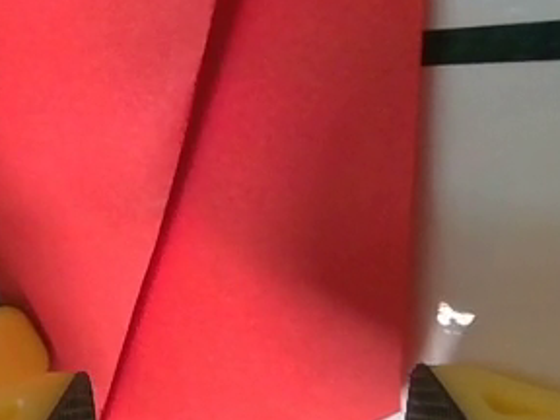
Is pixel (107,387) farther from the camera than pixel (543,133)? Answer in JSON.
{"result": true}
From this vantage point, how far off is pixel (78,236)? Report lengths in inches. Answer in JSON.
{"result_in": 5.3}
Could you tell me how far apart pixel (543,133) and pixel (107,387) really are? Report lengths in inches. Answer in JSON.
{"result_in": 3.8}
